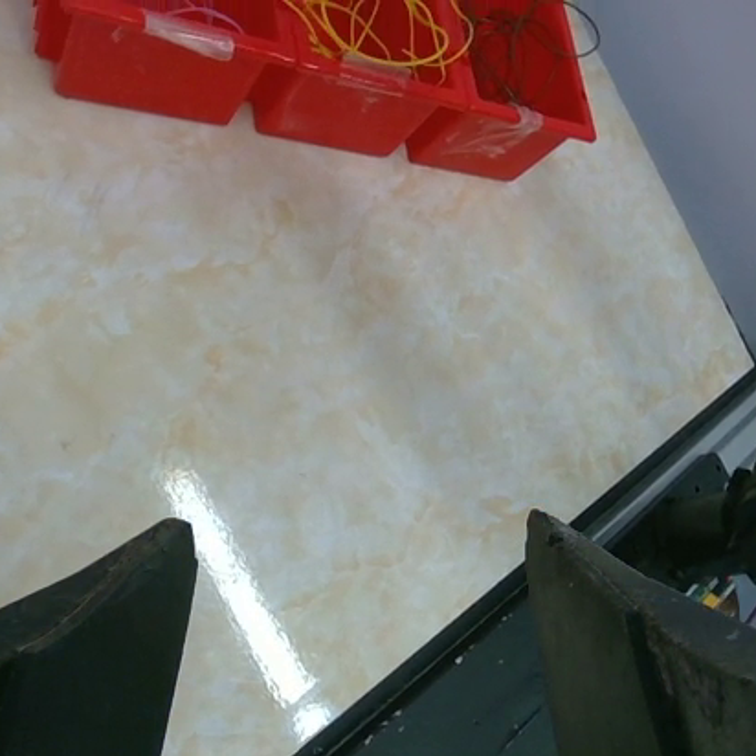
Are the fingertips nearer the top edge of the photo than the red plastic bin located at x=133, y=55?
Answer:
No.
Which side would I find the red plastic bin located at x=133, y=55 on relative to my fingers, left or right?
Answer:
Left.
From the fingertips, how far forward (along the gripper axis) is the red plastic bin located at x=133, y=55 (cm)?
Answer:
31.1 cm.
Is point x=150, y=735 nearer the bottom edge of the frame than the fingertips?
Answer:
Yes.
